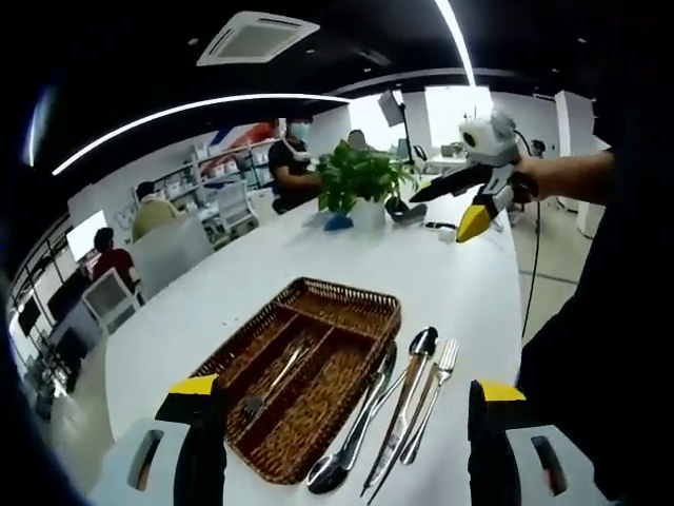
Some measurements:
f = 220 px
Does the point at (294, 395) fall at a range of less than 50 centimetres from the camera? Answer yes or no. yes
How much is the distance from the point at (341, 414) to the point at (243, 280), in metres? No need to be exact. About 0.54 metres, straight-line.
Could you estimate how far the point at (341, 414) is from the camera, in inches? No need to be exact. I'd say 10 inches.
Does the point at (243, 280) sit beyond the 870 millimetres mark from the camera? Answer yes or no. no
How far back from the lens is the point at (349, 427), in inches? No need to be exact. Estimated at 10 inches.
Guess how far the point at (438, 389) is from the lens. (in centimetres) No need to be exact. 28 centimetres or so.
